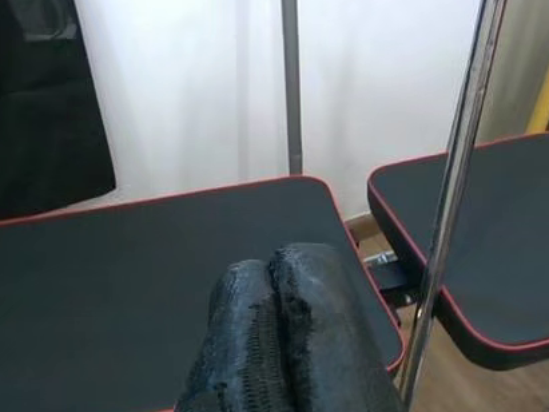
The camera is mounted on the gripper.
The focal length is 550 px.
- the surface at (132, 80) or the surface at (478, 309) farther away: the surface at (132, 80)
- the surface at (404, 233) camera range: 24 inches
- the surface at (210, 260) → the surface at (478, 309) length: 11 inches
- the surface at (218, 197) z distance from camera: 26 inches
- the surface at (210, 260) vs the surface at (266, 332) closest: the surface at (266, 332)
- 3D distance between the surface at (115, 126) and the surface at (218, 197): 11 inches
